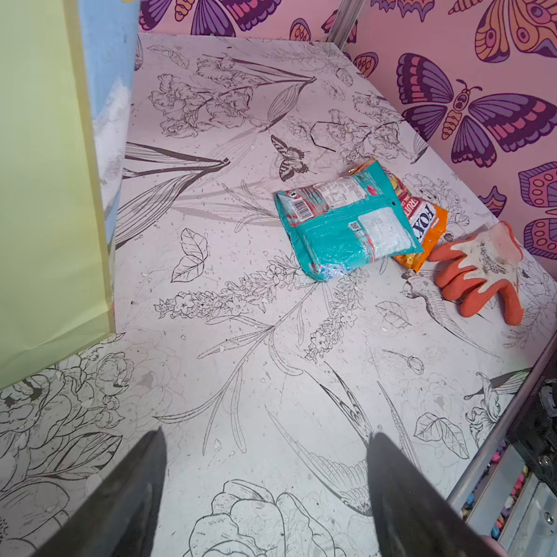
How far back from the lens is the orange-and-grey glove seen at x=482, y=271 (millimetres)? Return JSON. -> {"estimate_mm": 454}
From this photo, how wide is the green packet seen at x=346, y=225 (millimetres)? Return JSON. -> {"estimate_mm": 116}
What depth would a depth sensor at the camera report for the green packet seen at x=346, y=225 (millimetres)? Return JSON. -> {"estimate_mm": 389}
Distance, the green packet seen at x=346, y=225 to the orange-and-grey glove seen at x=482, y=271 (millimetres)? Return JSON. -> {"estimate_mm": 233}
